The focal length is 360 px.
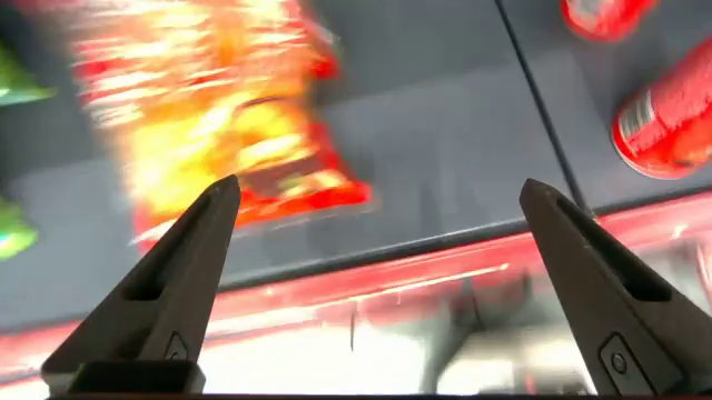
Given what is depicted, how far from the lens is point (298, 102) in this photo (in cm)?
24.6

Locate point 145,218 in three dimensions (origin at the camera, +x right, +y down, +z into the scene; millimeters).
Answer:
(-175, 8, 298)

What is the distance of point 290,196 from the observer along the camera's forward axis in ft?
0.895

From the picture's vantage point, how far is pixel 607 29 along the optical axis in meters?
0.303

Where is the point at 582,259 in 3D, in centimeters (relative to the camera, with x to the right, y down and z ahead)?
(5.6, 1.3, 9.1)

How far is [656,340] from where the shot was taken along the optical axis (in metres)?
0.068

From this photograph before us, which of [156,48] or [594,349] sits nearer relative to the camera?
[594,349]

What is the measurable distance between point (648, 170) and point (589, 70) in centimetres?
10.2

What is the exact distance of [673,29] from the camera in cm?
31.0

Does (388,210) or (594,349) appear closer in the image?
(594,349)

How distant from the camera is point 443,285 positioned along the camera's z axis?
0.305m

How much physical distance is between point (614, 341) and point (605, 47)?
0.335 metres

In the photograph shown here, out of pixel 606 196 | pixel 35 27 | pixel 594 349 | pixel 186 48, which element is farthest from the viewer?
pixel 35 27

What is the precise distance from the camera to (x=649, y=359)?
0.229ft

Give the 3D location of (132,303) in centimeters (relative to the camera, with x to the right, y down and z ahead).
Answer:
(-4.8, 2.0, 7.7)

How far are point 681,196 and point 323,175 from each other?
0.269 metres

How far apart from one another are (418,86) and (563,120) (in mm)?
124

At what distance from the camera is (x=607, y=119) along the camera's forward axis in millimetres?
300

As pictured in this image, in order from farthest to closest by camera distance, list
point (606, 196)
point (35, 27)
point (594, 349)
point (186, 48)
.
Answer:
point (35, 27) → point (606, 196) → point (186, 48) → point (594, 349)

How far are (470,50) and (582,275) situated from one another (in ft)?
0.960

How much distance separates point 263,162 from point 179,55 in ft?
0.281

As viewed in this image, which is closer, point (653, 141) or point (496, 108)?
point (653, 141)

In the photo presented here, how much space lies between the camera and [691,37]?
307 mm
